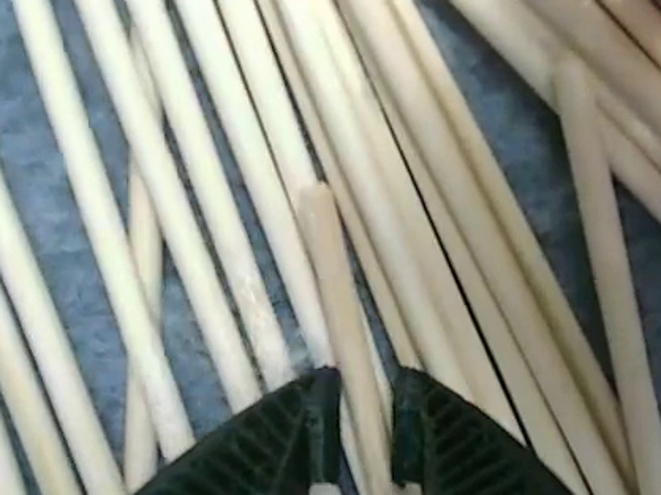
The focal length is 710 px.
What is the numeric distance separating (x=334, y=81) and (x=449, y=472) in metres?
0.06

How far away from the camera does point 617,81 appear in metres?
0.11

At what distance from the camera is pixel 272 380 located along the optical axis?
0.12 meters

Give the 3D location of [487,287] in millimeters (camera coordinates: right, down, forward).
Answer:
(27, 7, 119)

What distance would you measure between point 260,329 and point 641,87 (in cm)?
7.4

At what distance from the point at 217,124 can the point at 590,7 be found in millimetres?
64

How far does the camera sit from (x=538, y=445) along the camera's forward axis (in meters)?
0.12

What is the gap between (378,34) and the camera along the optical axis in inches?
4.45

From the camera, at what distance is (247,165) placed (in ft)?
0.39

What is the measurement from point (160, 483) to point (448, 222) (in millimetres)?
60

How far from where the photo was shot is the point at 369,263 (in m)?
0.12

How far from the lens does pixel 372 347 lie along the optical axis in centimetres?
12.3

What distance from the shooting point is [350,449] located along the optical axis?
4.97 inches

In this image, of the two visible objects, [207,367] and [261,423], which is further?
[207,367]

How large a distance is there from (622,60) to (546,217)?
0.091 ft

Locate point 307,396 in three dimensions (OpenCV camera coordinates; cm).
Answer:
(-0.4, 2.4, 11.5)

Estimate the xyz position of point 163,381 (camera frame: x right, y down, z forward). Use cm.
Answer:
(-2.9, 2.3, 12.6)

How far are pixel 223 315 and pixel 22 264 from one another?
0.04 m

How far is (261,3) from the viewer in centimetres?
11.7

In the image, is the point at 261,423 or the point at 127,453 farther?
the point at 127,453
